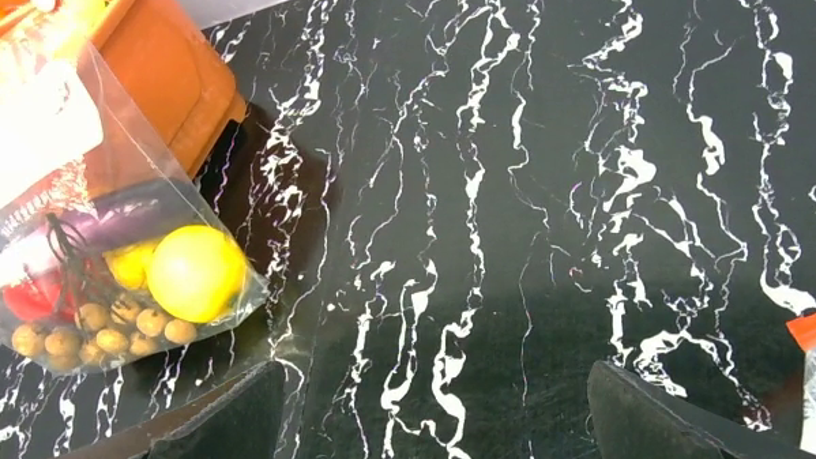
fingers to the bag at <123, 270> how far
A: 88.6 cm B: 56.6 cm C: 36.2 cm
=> C
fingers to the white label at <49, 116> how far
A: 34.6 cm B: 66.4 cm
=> A
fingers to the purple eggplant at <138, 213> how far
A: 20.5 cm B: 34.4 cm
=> B
